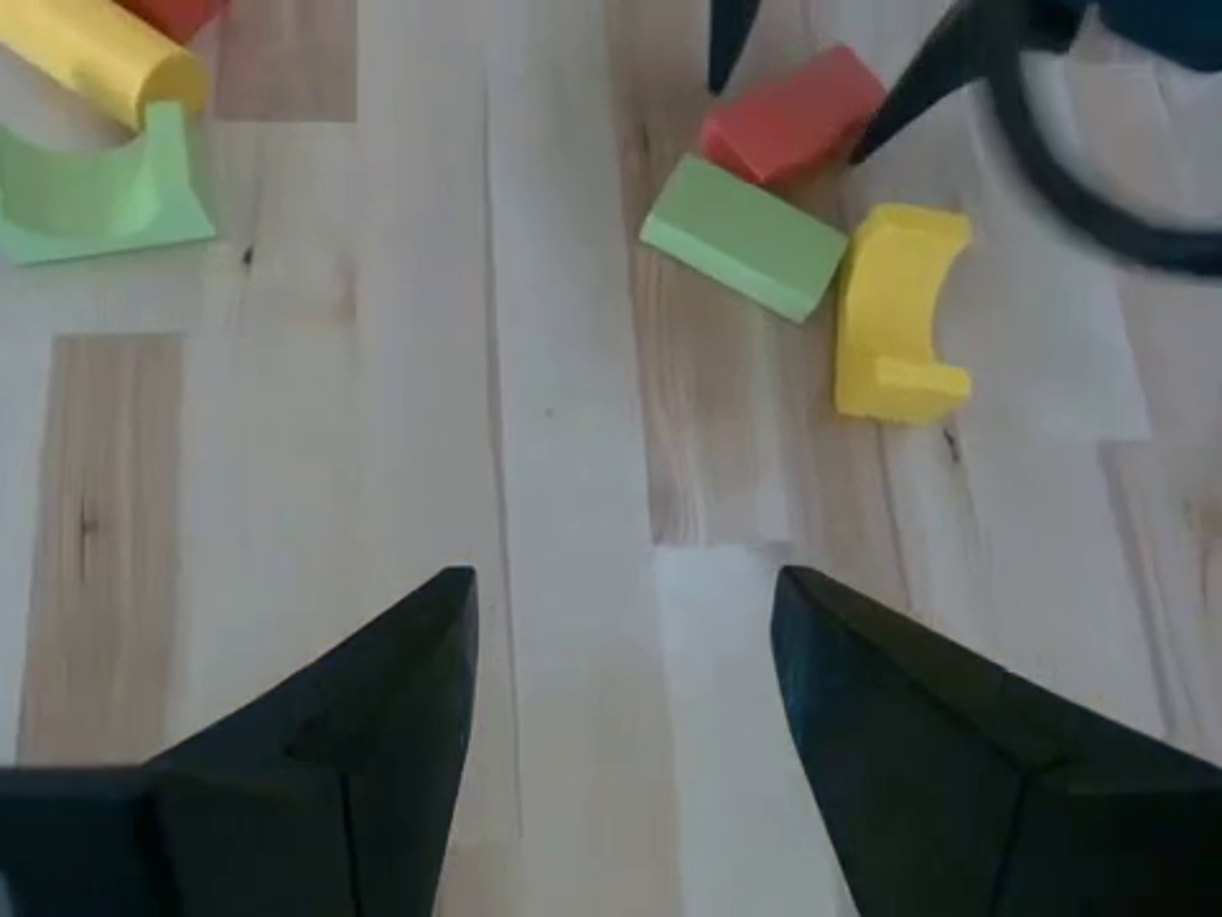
So how far away from us is the red block seen at (785, 128) in this picture? A rough figure will do. Tell me briefly.
From the viewpoint of this photo, the red block seen at (785, 128) is 27 cm away.
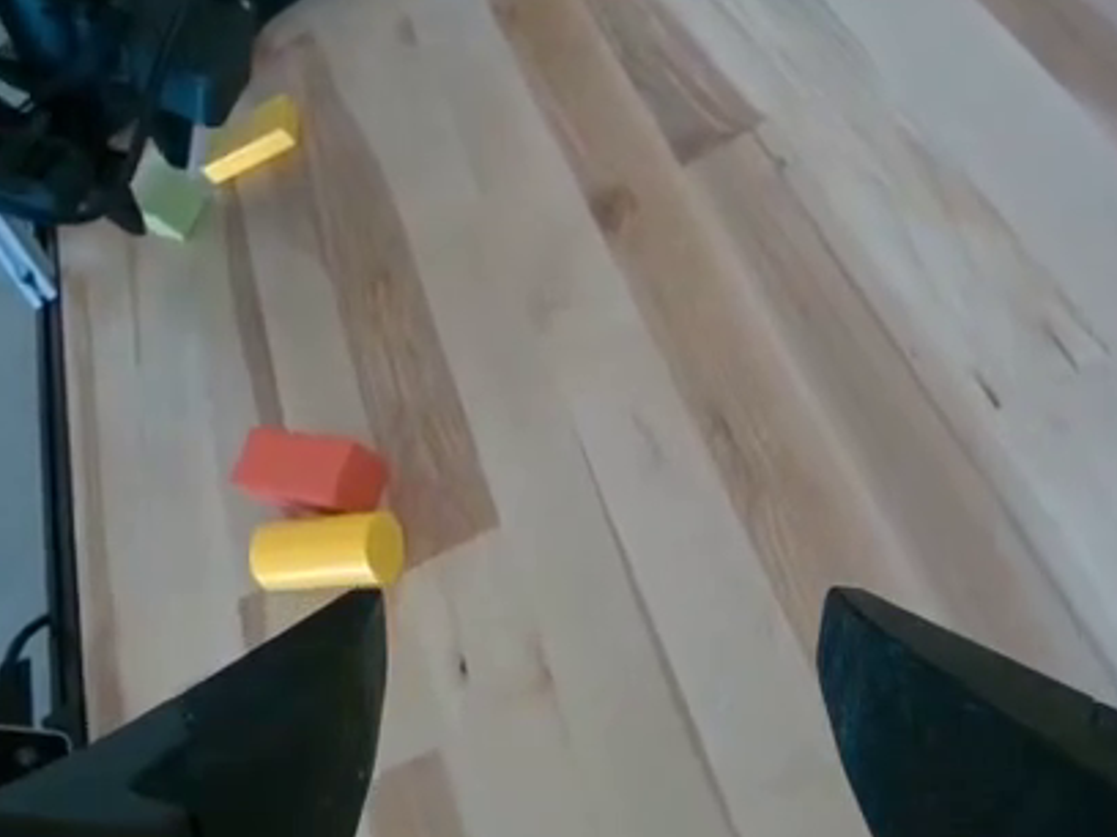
So how far away from us is the yellow cylinder in this picture? A rough figure will do. Tell me briefly.
From the viewpoint of this photo, the yellow cylinder is 37 cm away.
